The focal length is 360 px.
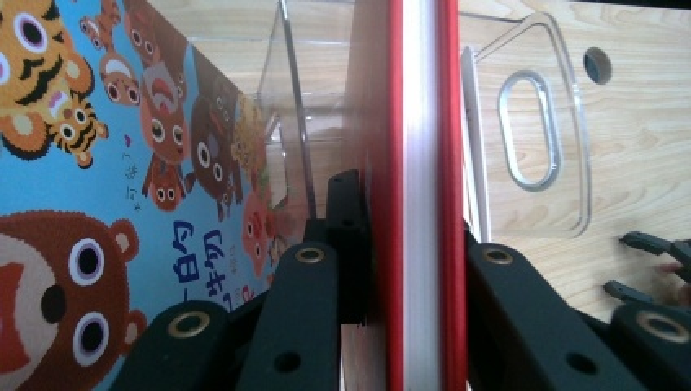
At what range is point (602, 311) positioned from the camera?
395 mm

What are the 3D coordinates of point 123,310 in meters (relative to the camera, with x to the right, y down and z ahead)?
(-0.062, 0.032, 0.097)

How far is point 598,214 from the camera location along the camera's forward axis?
0.411 metres

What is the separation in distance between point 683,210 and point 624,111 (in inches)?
6.14

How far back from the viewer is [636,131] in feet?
1.477

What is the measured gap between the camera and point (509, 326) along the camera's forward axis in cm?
5.7

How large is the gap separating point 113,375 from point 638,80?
2.013ft

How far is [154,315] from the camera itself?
110 millimetres

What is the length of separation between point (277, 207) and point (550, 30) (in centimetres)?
21.6

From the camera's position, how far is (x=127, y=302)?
0.099m

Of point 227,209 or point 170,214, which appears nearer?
point 170,214

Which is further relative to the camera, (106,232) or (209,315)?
(106,232)

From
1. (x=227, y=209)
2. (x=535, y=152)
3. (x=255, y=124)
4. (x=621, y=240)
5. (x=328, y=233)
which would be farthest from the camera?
(x=621, y=240)

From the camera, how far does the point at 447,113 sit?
6.6 cm

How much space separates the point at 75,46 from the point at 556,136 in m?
0.238

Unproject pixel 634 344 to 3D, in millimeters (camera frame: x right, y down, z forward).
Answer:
(47, 24, 57)

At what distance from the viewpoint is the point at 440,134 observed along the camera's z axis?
66 millimetres

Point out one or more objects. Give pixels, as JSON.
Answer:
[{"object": "clear acrylic rack", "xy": [541, 129]}]
